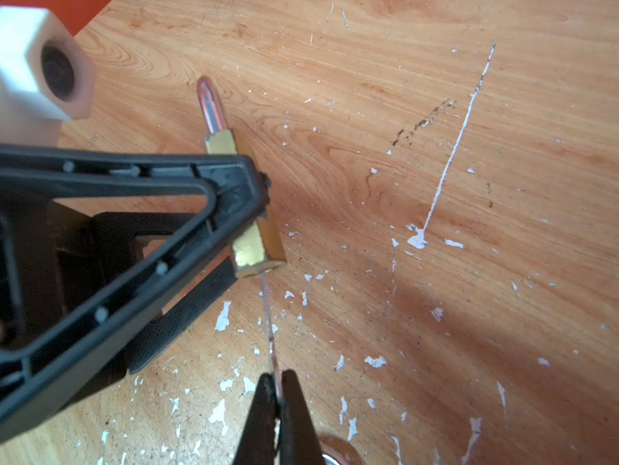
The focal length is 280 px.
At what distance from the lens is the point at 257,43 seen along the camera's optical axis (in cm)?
30.2

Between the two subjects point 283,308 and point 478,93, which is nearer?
point 283,308

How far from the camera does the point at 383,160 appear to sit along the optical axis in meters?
0.22

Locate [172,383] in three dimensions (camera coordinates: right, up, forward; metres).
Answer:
(-0.093, -0.095, 0.183)

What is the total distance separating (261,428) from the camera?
0.07 metres

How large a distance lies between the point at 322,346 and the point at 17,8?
0.20 m

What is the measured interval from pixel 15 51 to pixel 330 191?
180mm

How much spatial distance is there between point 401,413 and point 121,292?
156 millimetres

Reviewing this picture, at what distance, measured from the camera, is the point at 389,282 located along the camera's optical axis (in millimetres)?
187

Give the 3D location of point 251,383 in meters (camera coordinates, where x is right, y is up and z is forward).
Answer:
(-0.037, -0.089, 0.177)

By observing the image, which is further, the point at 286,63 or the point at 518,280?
the point at 286,63

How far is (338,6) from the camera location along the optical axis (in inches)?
11.80

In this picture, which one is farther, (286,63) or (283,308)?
(286,63)

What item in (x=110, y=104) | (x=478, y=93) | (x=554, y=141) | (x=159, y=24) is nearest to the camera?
(x=554, y=141)

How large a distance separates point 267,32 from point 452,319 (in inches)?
12.40

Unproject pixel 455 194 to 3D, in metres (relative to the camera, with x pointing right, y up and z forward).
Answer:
(0.097, 0.024, 0.202)

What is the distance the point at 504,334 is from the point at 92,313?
192 mm

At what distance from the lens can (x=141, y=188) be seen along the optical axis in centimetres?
7.0

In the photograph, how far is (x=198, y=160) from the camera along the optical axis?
0.07 metres

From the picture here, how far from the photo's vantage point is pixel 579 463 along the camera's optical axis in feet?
0.48

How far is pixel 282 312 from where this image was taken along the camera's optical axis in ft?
0.62

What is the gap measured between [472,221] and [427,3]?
213 mm

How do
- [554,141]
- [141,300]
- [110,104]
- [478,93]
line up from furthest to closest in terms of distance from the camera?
1. [110,104]
2. [478,93]
3. [554,141]
4. [141,300]
